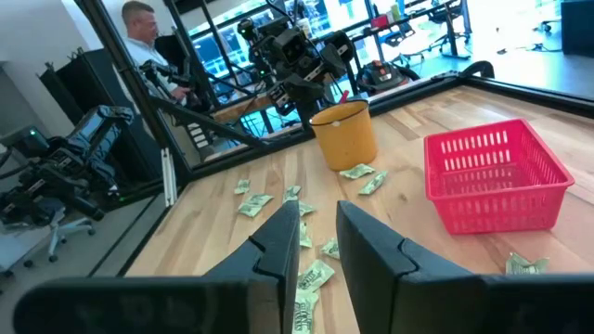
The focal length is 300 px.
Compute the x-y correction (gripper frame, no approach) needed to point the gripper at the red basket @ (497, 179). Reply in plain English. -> You'd move 23.3 cm to the right and 8.8 cm down.
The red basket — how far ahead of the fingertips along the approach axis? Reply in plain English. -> 23.6 cm along the approach axis.
